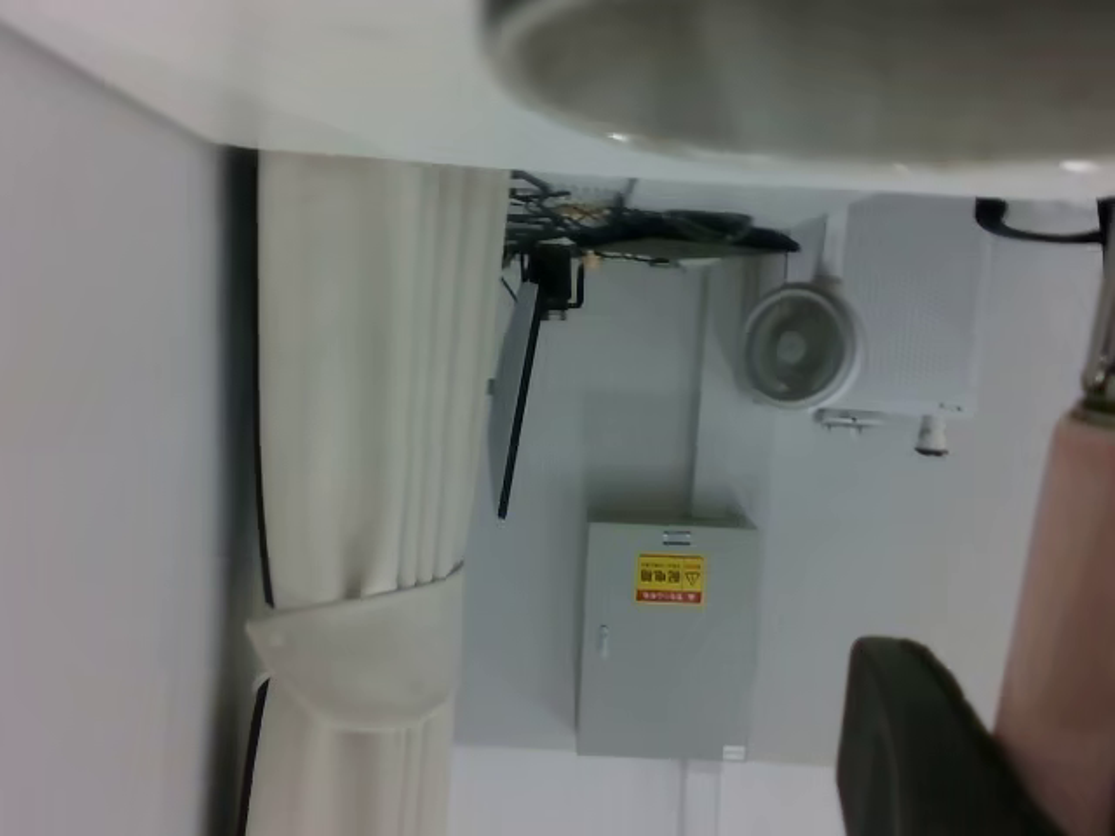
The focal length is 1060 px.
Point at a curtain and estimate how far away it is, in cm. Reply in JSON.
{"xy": [356, 521], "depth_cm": 82.3}
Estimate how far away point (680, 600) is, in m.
3.530
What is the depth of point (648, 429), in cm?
345.1
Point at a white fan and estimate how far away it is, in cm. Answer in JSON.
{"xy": [793, 345], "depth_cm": 280.4}
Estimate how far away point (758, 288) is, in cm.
307.7
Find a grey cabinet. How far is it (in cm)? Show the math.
Location: (669, 631)
Edge pixels: (662, 759), (675, 514)
Apparent size = sqrt((675 - 662)^2 + (759 - 514)^2) = 245 px
Physical size ≈ 86.9 cm
Distance = focal length * physical size / apparent size = 1060 * 86.9 / 245 = 376.0 cm
